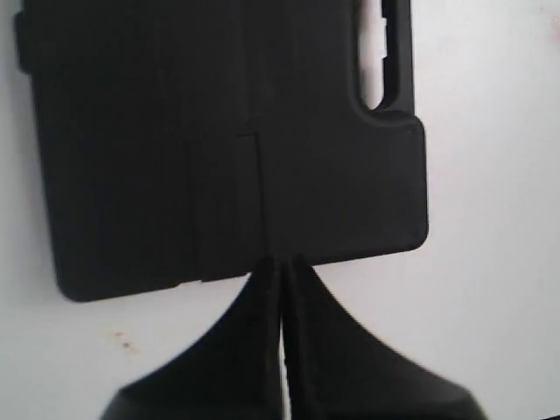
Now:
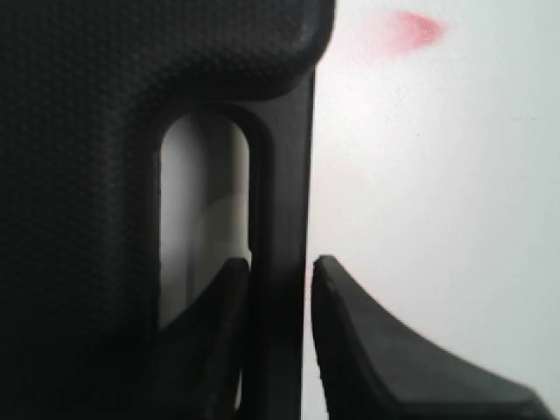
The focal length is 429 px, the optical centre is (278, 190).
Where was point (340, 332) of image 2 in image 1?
on the gripper
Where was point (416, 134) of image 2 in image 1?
out of view
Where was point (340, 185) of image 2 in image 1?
out of view
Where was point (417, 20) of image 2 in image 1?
out of view
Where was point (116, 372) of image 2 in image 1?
on the gripper
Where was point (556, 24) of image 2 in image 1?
out of view
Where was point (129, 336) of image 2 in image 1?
on the gripper
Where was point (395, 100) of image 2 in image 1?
out of view
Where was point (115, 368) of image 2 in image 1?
on the gripper
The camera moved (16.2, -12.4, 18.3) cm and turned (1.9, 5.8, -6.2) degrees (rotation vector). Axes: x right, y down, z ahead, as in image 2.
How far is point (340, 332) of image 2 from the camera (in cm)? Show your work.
Same point in image 1: it moves with the camera, so can't triangulate
Depth ≈ 9.5 cm
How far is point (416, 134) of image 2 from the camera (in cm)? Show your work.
Same point in image 1: out of view, so can't triangulate
Depth ≈ 15.5 cm
